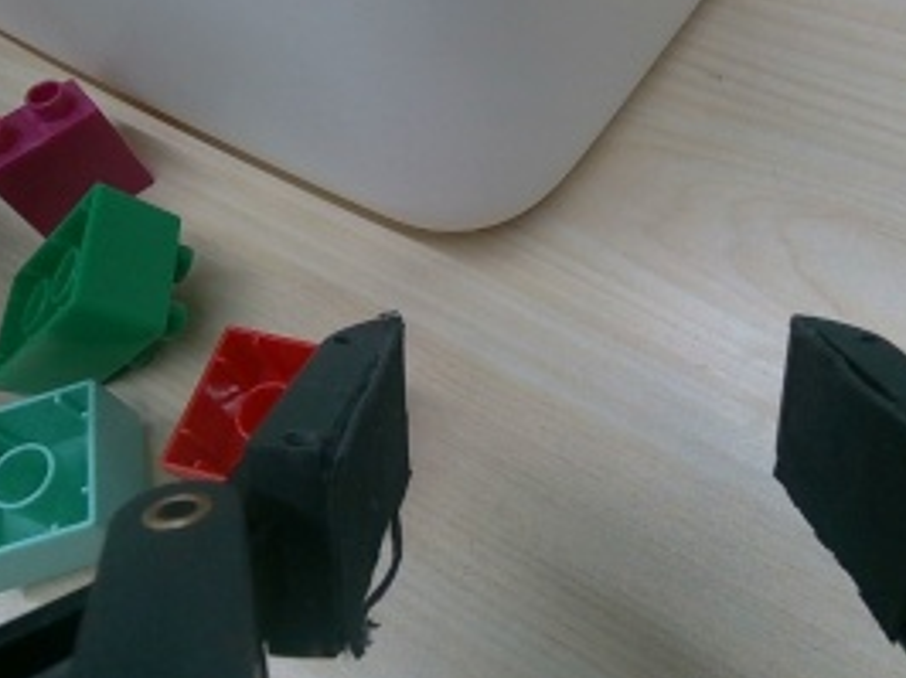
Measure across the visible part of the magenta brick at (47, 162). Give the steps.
True size ≈ 3.0 cm
Edges: (3, 197), (103, 120)
Size in the image = √((103 − 3)² + (197 − 120)²) = 126 px
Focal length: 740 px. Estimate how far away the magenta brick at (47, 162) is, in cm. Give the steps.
Distance from the camera = focal length × true size / size in the image = 740 × 3.0 / 126 = 17.6 cm
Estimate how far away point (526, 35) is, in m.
0.137
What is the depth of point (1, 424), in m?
0.150
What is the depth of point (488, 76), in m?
0.140
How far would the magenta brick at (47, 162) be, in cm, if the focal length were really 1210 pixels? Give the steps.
Distance from the camera = focal length × true size / size in the image = 1210 × 3.0 / 126 = 28.8 cm
